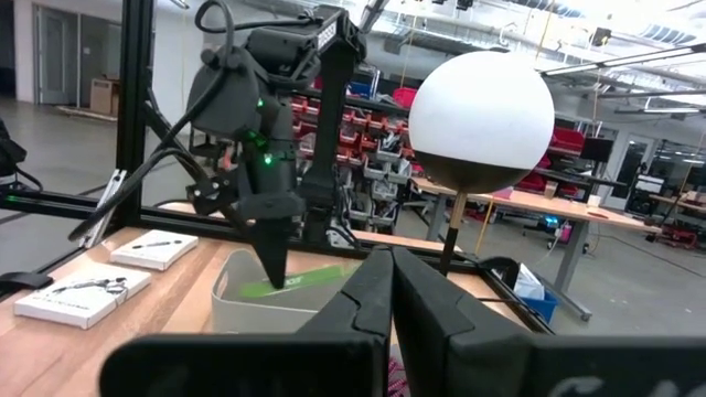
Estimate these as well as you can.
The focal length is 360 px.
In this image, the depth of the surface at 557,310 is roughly 259 centimetres.
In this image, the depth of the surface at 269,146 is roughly 36 centimetres.
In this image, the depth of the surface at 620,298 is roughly 301 centimetres.
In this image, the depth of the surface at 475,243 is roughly 331 centimetres.
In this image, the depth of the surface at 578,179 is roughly 348 centimetres.
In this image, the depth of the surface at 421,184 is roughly 230 centimetres.
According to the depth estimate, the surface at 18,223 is 229 centimetres from the camera.
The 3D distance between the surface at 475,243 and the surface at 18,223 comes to 347 centimetres.
